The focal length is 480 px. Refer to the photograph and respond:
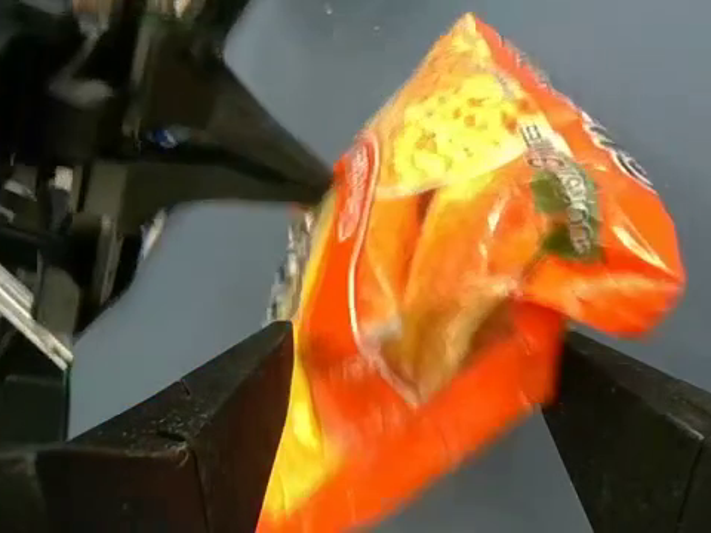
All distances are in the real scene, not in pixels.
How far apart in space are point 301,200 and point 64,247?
93mm

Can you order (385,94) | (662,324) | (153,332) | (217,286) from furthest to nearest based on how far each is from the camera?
(153,332) → (217,286) → (385,94) → (662,324)

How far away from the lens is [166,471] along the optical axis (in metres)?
0.06

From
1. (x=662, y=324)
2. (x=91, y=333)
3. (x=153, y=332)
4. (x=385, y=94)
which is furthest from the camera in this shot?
(x=91, y=333)

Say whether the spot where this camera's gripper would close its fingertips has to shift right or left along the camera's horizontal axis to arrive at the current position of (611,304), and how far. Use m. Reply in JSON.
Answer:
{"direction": "right", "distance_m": 0.029}

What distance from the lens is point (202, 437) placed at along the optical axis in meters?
0.06

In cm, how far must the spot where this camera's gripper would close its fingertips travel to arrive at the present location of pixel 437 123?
5.6

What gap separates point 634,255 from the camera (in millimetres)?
81

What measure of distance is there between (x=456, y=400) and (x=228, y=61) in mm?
347

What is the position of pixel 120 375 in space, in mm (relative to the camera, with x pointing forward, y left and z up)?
(321, 152, -71)

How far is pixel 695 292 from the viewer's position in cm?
11.2

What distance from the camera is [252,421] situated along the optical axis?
81mm

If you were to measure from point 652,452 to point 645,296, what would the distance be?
0.091 ft

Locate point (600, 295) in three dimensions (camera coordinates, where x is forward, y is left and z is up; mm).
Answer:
(83, -43, -5)

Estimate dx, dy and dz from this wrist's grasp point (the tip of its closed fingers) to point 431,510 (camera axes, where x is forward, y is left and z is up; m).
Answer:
(0.036, -0.007, -0.055)

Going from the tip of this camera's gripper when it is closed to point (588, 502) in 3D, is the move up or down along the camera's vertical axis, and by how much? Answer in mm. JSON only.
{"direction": "down", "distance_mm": 24}

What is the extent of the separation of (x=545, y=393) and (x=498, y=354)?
13mm

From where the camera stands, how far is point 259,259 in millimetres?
249

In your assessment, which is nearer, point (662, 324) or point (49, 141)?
point (662, 324)

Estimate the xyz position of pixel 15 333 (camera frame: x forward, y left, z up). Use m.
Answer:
(0.510, 0.348, -0.069)

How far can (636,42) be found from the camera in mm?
142

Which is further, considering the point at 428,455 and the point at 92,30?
the point at 92,30

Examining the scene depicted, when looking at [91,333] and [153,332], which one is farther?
[91,333]

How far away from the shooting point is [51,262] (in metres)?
0.18

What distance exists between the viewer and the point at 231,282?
0.862 ft

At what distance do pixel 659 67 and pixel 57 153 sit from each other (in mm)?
185

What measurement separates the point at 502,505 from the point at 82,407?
32.3 cm
